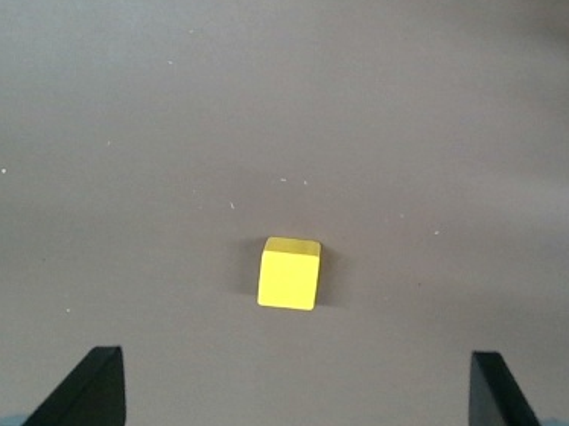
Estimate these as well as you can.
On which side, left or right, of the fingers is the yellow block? Left
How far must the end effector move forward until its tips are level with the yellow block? Roughly 13.0 inches
